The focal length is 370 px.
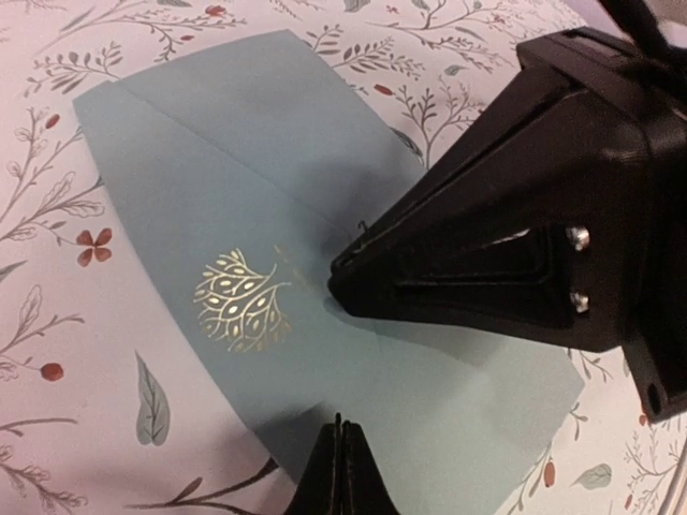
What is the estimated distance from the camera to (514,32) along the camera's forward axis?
0.832ft

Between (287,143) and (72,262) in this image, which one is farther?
(287,143)

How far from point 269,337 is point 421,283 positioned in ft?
0.153

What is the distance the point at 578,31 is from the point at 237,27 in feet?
0.505

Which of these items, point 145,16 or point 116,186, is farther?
point 145,16

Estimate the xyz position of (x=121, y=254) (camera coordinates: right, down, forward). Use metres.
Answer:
(-0.069, 0.001, 0.102)

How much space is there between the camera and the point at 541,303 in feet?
0.283

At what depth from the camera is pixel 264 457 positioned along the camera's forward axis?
0.091m

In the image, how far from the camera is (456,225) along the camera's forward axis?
7.0cm

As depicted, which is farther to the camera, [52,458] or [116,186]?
[116,186]

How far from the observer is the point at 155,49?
0.138m

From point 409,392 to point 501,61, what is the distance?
22.9cm

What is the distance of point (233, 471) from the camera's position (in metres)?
0.087

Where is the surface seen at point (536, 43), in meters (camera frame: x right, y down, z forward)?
(0.057, -0.061, 0.084)

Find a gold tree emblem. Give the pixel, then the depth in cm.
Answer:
(242,302), 10.7 cm

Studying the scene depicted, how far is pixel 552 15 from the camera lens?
328 mm

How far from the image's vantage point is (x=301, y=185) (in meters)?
0.129

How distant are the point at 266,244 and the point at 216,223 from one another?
1.8 cm
